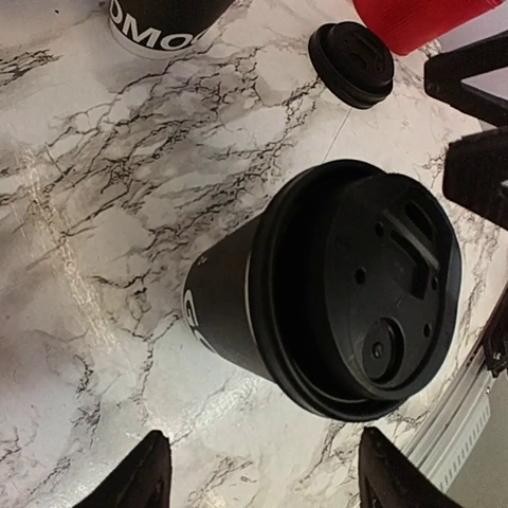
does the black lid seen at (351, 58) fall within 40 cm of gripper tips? yes
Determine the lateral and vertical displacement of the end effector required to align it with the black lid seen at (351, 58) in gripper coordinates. In gripper coordinates, pointing the fingers straight at the black lid seen at (351, 58) calls for a shift of 8 cm right and 13 cm up.
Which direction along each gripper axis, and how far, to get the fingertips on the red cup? To get to the red cup: 16 cm right, 19 cm up and 33 cm forward.
